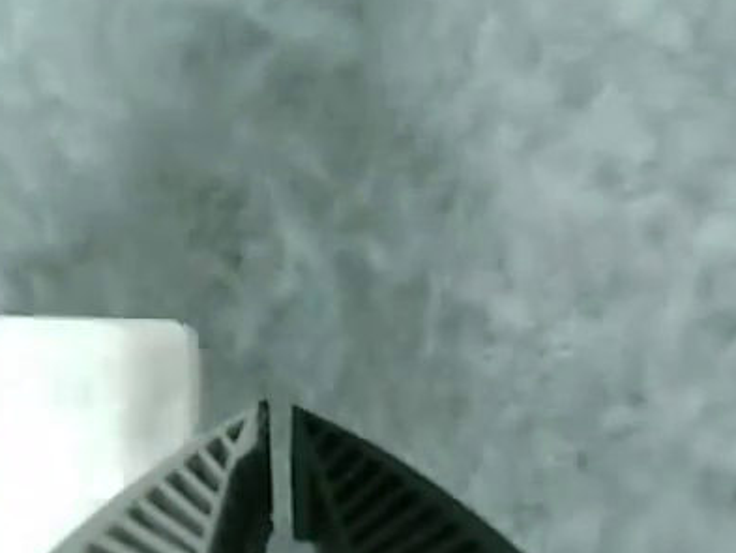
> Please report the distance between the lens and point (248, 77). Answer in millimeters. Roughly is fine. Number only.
122
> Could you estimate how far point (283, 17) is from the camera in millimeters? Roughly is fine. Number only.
121
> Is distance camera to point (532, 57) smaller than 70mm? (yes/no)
no
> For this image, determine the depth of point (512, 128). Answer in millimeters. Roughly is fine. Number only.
125
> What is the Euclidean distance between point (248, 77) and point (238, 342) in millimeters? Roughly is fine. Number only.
39
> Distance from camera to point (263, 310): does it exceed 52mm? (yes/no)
yes
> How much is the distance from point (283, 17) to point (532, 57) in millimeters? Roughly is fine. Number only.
36
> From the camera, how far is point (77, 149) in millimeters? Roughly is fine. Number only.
123
